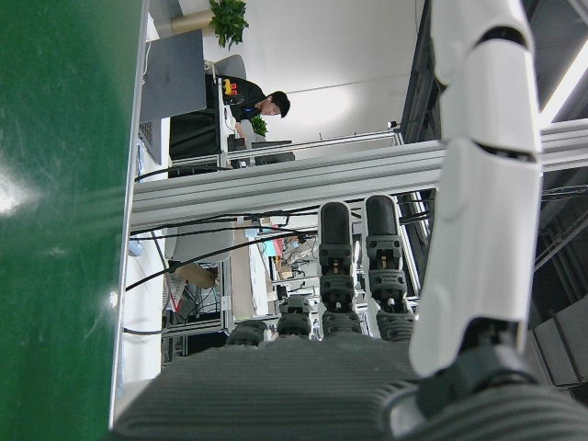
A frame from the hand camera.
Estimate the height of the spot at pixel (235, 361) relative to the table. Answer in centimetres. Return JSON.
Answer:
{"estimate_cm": 15}
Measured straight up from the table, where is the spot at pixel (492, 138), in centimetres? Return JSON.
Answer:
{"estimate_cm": 20}
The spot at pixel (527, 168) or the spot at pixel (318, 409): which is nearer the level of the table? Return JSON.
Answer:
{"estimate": "spot at pixel (318, 409)"}
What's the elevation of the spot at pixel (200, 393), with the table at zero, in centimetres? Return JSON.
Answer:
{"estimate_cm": 14}
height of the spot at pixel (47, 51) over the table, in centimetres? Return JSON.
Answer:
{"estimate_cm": 0}
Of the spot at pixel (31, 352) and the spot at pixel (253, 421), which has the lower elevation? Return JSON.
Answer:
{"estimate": "spot at pixel (31, 352)"}
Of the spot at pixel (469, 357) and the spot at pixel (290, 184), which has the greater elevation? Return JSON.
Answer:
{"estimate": "spot at pixel (469, 357)"}
